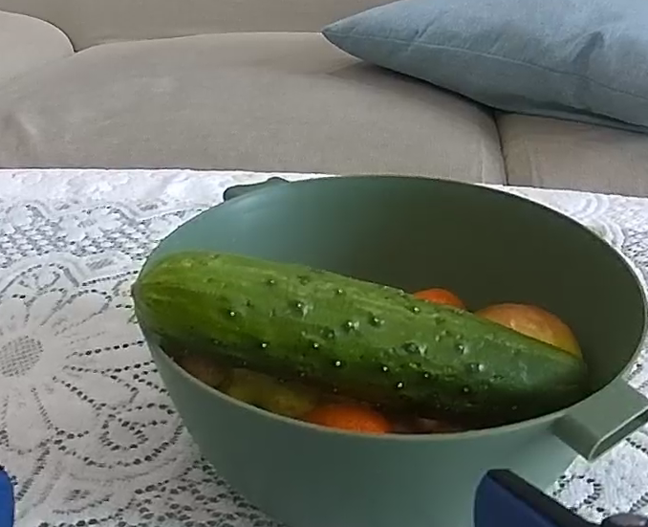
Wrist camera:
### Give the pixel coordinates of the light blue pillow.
(545, 52)

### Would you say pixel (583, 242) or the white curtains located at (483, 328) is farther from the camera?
I'd need a view that shows the white curtains, and this one doesn't.

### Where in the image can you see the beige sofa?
(258, 61)

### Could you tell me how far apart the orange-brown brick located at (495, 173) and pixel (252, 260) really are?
No orange-brown brick in view, so I can't say.

